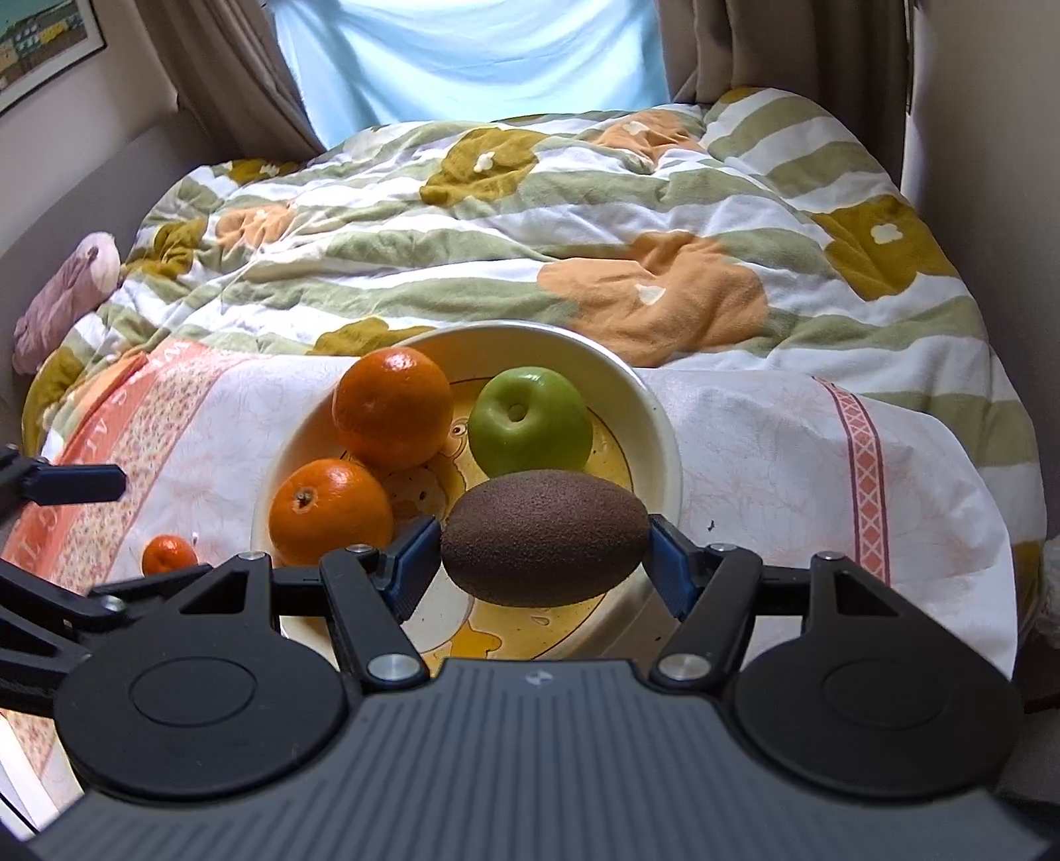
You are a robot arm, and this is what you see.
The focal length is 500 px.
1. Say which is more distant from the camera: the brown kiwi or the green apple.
The green apple.
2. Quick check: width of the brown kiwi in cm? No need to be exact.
Approximately 4 centimetres.
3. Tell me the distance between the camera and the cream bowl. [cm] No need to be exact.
Approximately 20 centimetres.
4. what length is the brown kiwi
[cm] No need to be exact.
Approximately 5 centimetres.
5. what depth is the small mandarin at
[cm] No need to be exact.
Approximately 22 centimetres.
